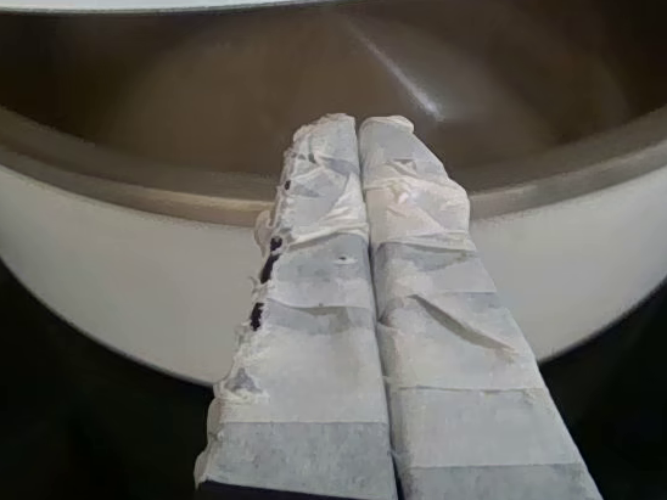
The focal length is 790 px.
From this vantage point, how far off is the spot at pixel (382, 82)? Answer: Its depth is about 12.8 inches.
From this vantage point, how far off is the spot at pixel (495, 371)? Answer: Its depth is about 3.3 inches.
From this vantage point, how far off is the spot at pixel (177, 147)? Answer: Its depth is about 12.0 inches.
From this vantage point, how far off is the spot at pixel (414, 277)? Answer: Its depth is about 3.7 inches.
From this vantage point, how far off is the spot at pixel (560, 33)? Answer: Its depth is about 12.7 inches.
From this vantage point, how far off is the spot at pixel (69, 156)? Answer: Its depth is about 7.0 inches.
